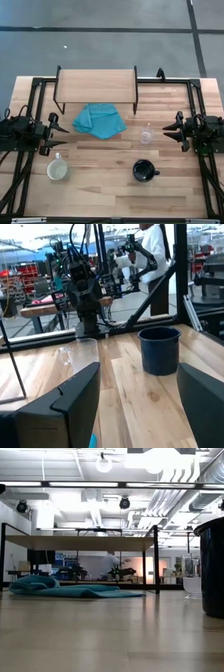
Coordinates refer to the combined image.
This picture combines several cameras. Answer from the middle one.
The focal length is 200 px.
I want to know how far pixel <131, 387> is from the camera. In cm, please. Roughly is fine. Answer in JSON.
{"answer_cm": 43}

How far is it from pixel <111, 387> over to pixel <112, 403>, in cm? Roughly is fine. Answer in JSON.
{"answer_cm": 5}

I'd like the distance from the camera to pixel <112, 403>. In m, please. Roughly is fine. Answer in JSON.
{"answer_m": 0.39}

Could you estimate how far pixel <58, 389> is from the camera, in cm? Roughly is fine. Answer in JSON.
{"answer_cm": 7}

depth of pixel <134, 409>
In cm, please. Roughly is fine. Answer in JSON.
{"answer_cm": 37}

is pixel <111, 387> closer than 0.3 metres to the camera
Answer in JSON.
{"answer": false}

